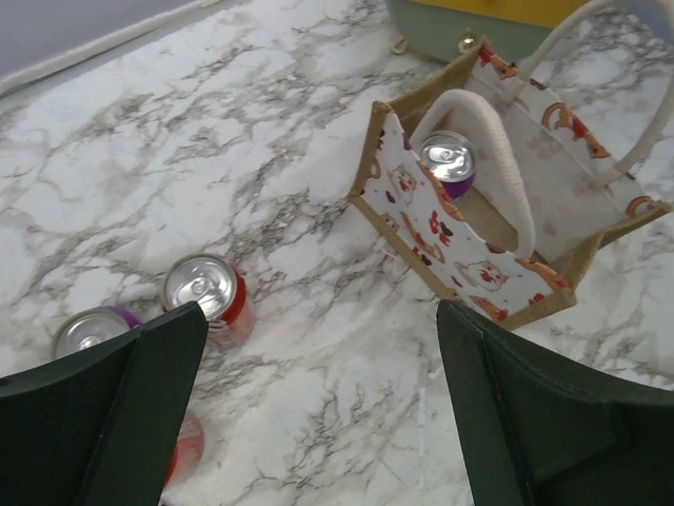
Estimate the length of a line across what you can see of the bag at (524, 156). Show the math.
Physical size: about 19.8 cm
Endpoints: (454, 61), (595, 253)
Size in pixels = sqrt((595 - 454)^2 + (253 - 61)^2) = 238 px
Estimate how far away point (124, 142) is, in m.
0.468
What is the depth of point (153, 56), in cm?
51.4
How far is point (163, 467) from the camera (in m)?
0.114
